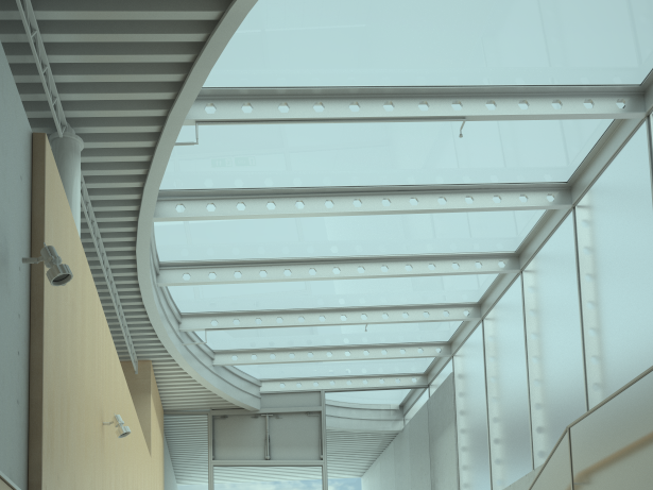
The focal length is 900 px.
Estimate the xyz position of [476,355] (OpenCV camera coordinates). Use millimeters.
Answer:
(2216, 1564, 13568)

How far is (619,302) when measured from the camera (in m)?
8.87

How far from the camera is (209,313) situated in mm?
12829

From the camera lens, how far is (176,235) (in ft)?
34.8

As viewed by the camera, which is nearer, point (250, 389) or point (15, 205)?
point (15, 205)

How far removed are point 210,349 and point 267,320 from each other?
5.63 ft

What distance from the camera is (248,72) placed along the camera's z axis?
317 inches

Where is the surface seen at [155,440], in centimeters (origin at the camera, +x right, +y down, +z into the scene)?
(-256, 279, 1332)

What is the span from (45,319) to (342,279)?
266 inches

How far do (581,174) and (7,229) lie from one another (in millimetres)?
6943

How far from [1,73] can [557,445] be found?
383cm

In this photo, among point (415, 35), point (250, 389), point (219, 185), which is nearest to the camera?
point (415, 35)

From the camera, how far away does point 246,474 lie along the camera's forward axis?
15.4 metres

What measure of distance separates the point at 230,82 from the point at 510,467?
6.17 metres

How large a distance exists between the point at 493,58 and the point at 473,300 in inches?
220

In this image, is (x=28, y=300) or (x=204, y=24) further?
(x=204, y=24)

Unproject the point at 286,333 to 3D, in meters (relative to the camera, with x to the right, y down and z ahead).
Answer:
(-0.61, 1.28, 13.91)

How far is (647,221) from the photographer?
8.51 m

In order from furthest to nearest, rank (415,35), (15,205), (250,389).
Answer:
(250,389) → (415,35) → (15,205)

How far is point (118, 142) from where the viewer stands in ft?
25.7

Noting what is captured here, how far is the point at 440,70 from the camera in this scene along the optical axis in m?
8.28

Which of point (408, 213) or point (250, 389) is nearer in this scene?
point (408, 213)

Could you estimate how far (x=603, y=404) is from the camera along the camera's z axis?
5.26 meters
